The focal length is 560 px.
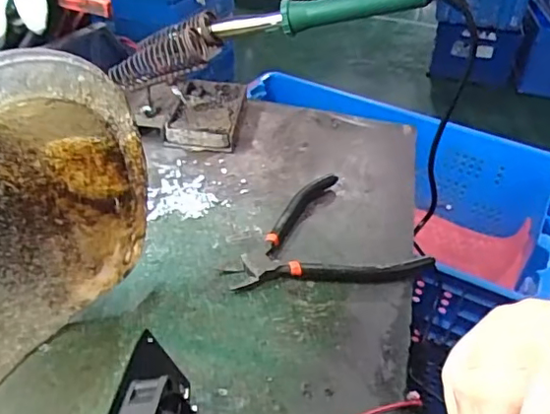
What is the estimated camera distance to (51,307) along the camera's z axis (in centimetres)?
34.4

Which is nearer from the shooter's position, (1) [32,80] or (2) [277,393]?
(1) [32,80]

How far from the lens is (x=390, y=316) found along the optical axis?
0.377 meters

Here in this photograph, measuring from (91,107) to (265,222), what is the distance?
8.21 inches

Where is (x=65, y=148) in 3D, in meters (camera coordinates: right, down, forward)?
(-0.114, -0.032, 0.304)

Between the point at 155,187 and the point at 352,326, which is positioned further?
the point at 155,187

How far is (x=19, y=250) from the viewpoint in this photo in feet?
1.123

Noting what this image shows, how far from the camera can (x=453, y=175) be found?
1080 mm

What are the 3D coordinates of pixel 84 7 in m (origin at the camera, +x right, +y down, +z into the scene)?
(-0.171, -0.179, 0.498)

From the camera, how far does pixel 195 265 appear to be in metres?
0.402

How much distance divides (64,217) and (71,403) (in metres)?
0.108

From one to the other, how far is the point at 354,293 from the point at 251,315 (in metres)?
0.076

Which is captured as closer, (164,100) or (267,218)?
(267,218)

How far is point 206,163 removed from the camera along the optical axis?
51.5cm

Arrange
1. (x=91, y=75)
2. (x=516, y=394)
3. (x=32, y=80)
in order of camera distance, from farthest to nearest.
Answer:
(x=91, y=75) → (x=32, y=80) → (x=516, y=394)

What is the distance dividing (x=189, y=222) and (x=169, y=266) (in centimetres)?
5.3

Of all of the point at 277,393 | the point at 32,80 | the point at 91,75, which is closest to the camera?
the point at 32,80

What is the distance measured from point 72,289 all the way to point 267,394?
13.7cm

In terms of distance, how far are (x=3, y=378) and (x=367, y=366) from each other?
21.2cm

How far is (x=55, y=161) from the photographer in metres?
0.310

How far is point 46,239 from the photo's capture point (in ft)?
1.126

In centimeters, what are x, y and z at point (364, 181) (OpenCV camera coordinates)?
(8.2, -2.3, 51.2)

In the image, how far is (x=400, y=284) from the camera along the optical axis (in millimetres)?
401
